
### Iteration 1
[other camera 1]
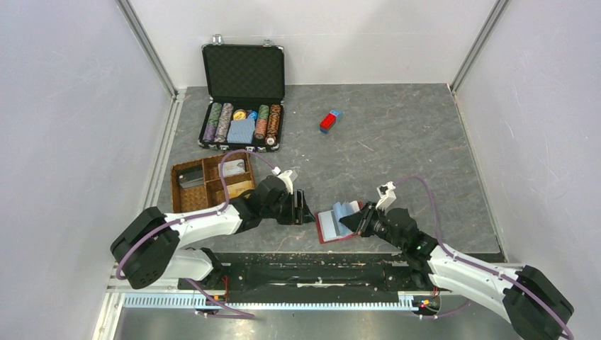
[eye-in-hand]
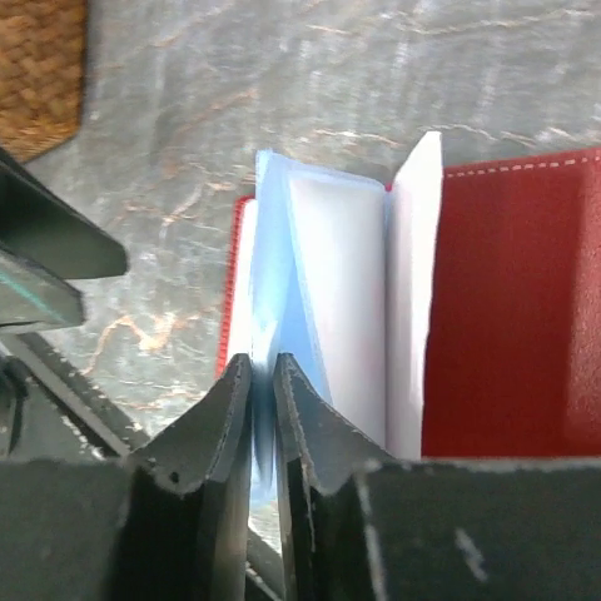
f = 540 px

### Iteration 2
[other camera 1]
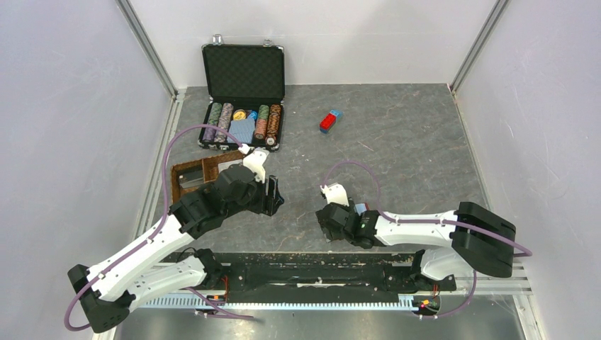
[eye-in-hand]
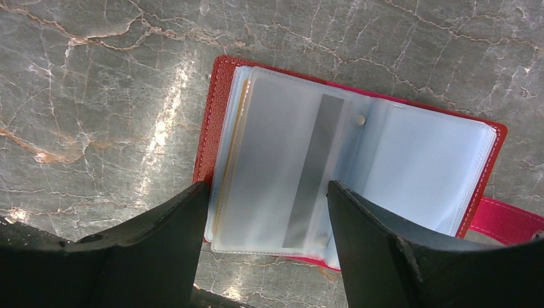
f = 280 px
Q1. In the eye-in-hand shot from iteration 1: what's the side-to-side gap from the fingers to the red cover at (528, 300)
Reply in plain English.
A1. 0.064 m to the right, more or less.

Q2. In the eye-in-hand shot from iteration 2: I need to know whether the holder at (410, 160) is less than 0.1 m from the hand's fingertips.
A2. yes

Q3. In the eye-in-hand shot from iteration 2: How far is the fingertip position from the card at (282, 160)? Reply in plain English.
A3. The fingertips are 0.021 m from the card at (282, 160).

